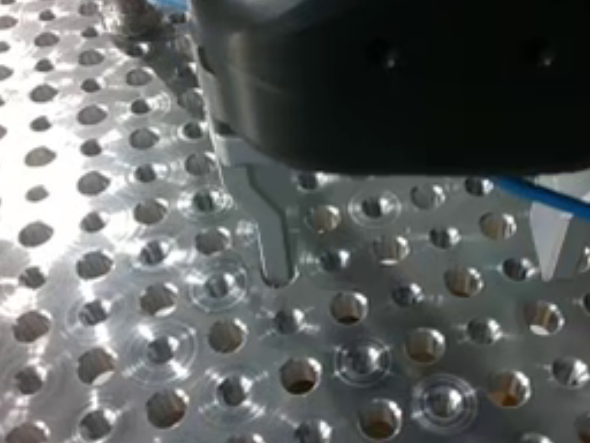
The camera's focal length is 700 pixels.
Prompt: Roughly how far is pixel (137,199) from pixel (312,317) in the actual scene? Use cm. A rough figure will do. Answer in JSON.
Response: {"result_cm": 6}

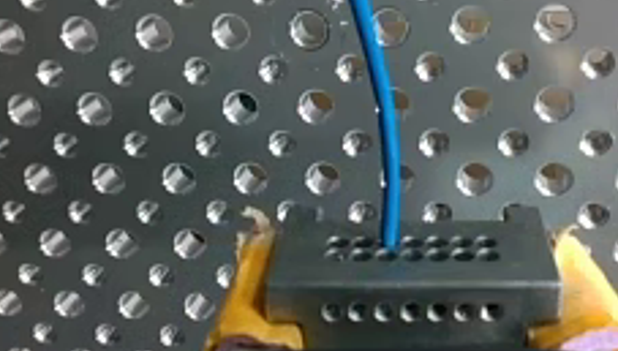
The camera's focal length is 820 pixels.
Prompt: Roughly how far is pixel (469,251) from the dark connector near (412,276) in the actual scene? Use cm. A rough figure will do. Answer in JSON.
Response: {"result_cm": 1}

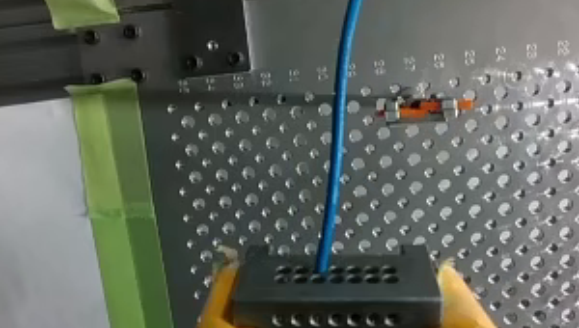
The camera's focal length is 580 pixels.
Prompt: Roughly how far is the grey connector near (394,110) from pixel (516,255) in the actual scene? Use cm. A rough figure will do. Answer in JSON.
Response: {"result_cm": 21}

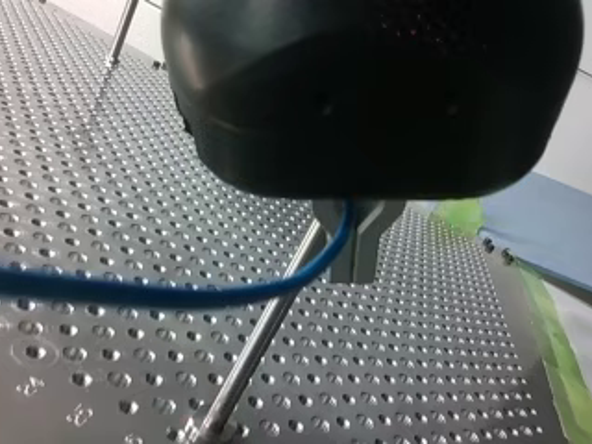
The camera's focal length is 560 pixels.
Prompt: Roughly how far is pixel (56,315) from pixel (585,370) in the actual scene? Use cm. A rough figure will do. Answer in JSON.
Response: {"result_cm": 45}

